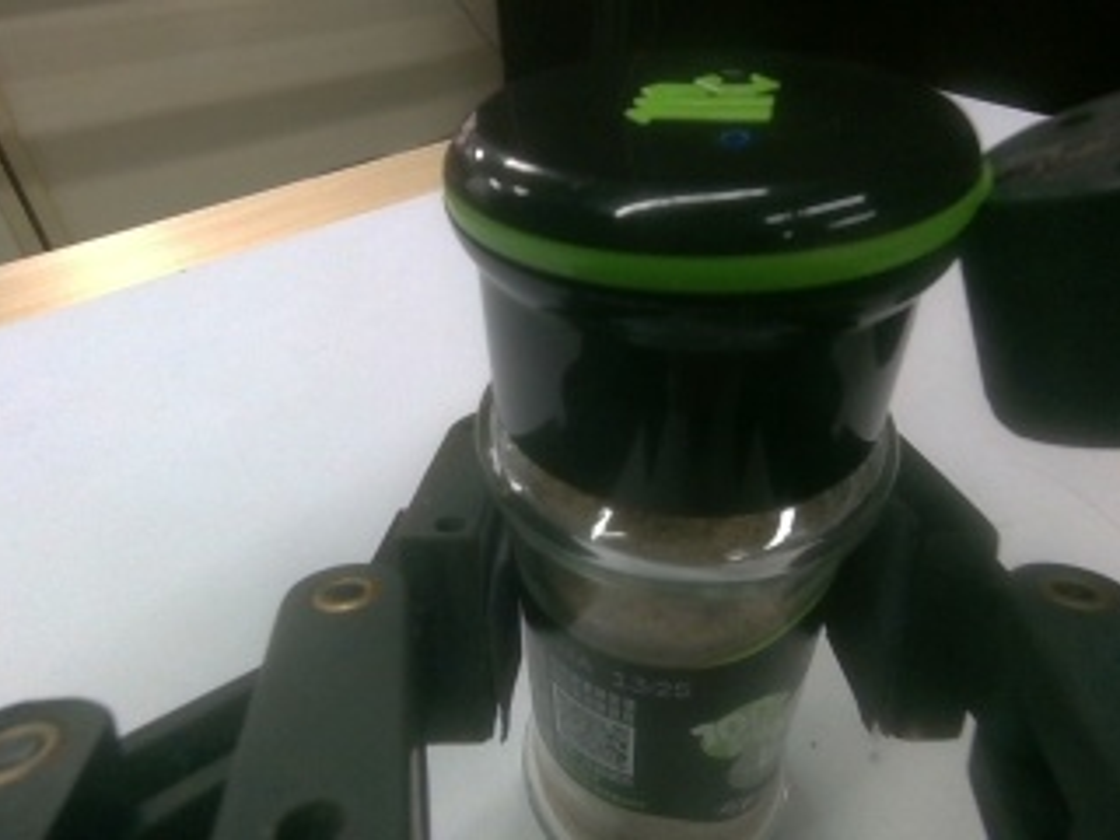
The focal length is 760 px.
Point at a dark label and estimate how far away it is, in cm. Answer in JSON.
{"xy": [666, 736], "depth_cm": 7.4}
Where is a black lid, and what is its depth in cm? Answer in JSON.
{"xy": [659, 173], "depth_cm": 4.5}
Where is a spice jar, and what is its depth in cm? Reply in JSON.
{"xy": [712, 208], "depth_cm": 4.2}
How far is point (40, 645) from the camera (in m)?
0.147
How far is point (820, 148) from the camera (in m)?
0.047
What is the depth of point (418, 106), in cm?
144.3
